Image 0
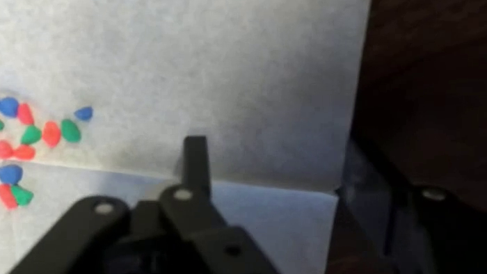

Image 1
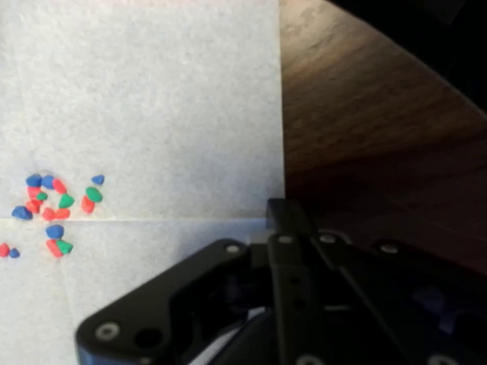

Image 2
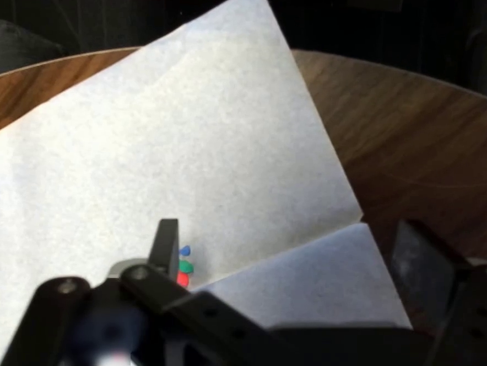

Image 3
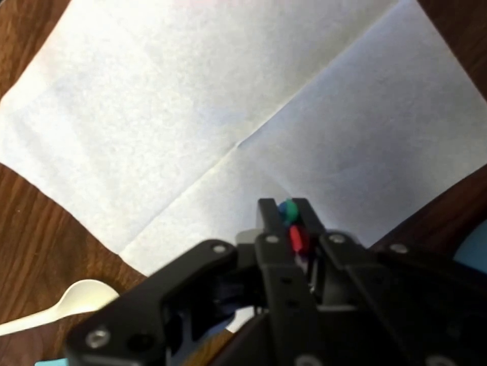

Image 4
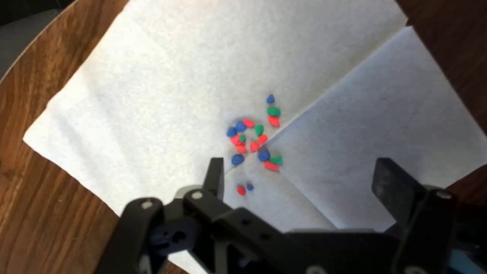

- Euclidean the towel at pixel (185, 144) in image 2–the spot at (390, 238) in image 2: 11.2 centimeters
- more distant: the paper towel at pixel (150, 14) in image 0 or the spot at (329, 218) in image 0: The spot at (329, 218) in image 0
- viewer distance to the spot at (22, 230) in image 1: 19.4 centimeters
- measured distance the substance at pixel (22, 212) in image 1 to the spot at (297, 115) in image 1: 15.0 centimeters
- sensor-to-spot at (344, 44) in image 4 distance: 17.2 centimeters
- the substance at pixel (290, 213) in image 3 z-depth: 16.6 centimeters
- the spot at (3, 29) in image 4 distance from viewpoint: 90.6 centimeters
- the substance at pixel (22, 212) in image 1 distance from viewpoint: 18.9 centimeters
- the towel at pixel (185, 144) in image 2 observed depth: 20.4 centimeters
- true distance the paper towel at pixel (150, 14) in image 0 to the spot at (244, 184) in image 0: 6.8 centimeters
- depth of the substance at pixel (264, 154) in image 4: 19.9 centimeters
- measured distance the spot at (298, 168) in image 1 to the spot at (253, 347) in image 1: 9.8 centimeters
